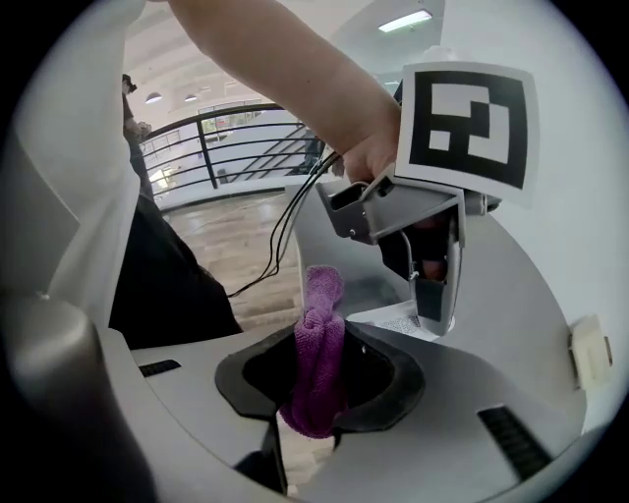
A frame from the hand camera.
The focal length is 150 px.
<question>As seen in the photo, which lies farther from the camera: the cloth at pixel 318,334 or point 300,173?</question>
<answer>Point 300,173 is the more distant one.</answer>
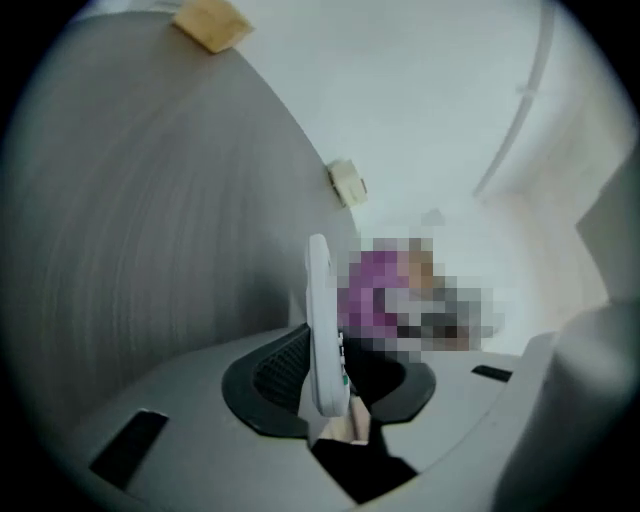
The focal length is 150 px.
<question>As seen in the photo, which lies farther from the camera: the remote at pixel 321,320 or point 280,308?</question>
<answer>Point 280,308 is the more distant one.</answer>
